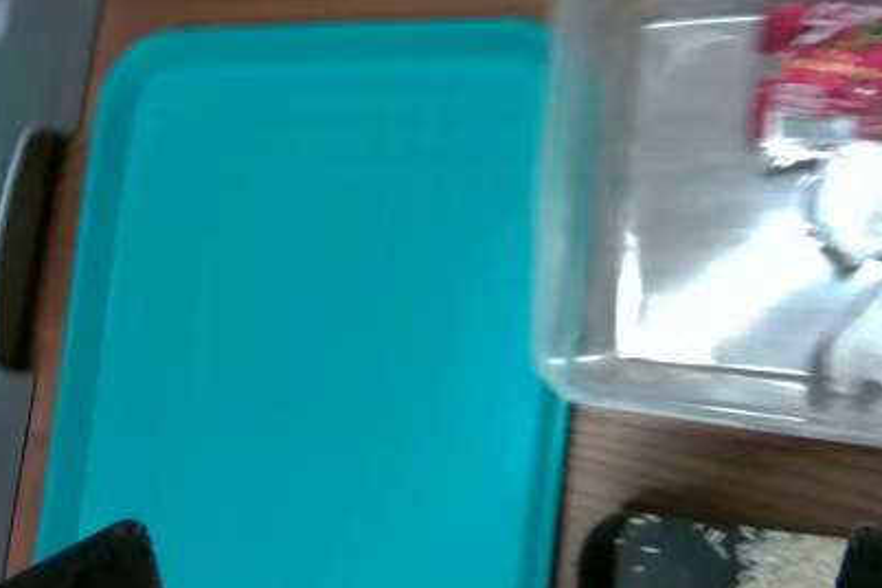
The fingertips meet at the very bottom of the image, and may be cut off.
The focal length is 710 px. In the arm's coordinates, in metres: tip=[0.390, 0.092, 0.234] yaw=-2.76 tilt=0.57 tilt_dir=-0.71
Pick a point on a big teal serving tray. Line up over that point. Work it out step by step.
Big teal serving tray: at (312, 415)
Where the gripper would land: (648, 415)
Gap right in the picture ≈ -0.175 m
Gap up in the picture ≈ -0.005 m
Picture right, in the arm's axes = (cos(yaw), sin(yaw)) = (cos(-2.76), sin(-2.76)) = (-0.928, -0.372)
Picture up, in the arm's axes = (-sin(yaw), cos(yaw)) = (0.372, -0.928)
Move = gap right × picture right + gap up × picture up = -0.175 × (-0.928, -0.372) + (-0.005) × (0.372, -0.928) = (0.161, 0.070) m
Goal = tip + move = (0.390, 0.092) + (0.161, 0.070) = (0.551, 0.162) m
Distance to move = √(0.161² + 0.070²) = 0.176 m
Lined up to begin with (within 0.02 m)? 0.176 ≥ 0.02, so no
